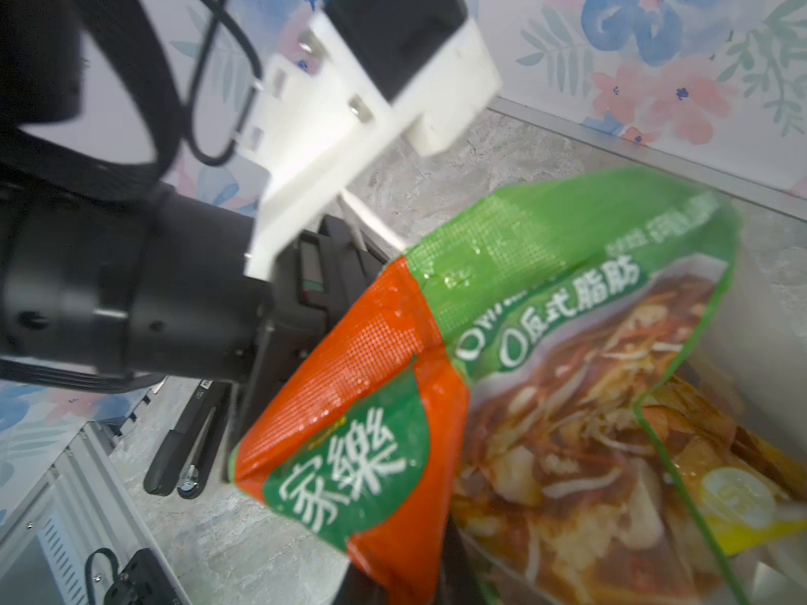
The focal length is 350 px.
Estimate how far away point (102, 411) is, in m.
0.54
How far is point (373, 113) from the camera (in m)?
0.09
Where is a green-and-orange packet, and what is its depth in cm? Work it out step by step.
Pixel: (542, 271)
Opposite edges: (310, 528), (675, 180)
Size in pixels = √((675 - 310)² + (528 - 180)²) = 504 px
Actual size ≈ 9.4 cm
Distance = focal length · actual size / size in pixels = 350 · 9.4 / 504 = 6.5 cm
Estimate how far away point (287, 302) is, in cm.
9.3
